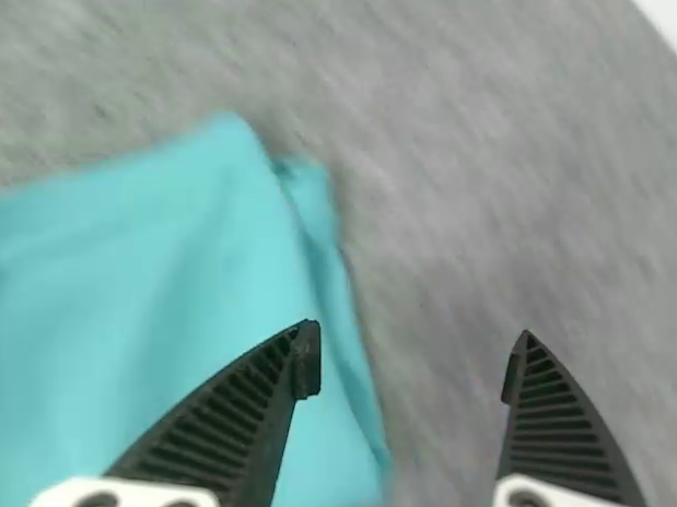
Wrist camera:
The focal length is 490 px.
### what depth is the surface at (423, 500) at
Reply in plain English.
The picture puts the surface at (423, 500) at a depth of 222 mm.

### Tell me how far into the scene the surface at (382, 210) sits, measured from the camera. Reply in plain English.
The depth of the surface at (382, 210) is 217 mm.

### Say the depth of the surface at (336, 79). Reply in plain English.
The surface at (336, 79) appears at a camera distance of 214 mm.

